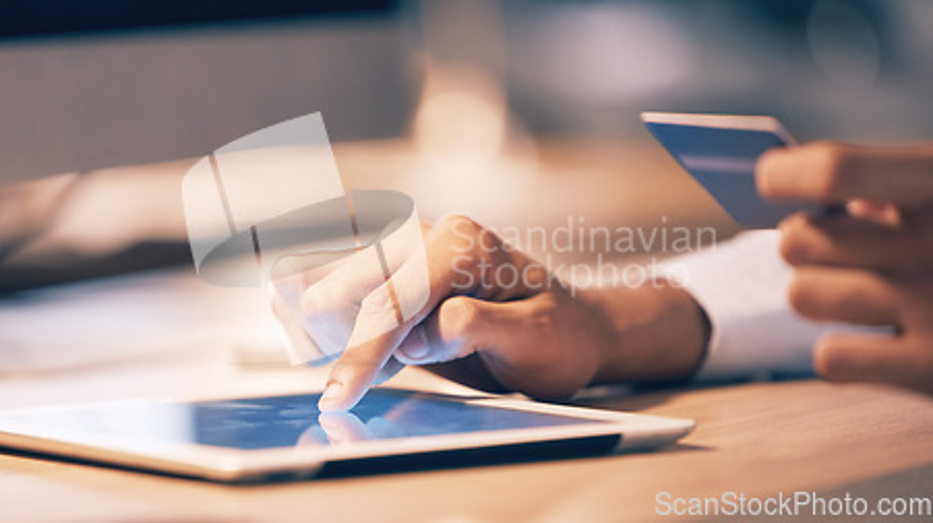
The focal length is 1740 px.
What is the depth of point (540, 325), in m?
0.761
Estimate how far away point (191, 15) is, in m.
1.012
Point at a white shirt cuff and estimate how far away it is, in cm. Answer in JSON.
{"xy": [749, 309], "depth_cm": 90.0}
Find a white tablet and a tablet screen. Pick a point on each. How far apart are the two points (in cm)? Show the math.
White tablet: pixel (307, 433), depth ≈ 62.6 cm
Tablet screen: pixel (290, 420), depth ≈ 66.0 cm
Difference across the image ≈ 0.8 cm
Depth difference = 66.0 − 62.6 = 3.4 cm
Straight-line distance = √(difference across the image² + depth difference²) = √(0.8² + 3.4²) = 3.5 cm
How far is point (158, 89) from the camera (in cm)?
100.8
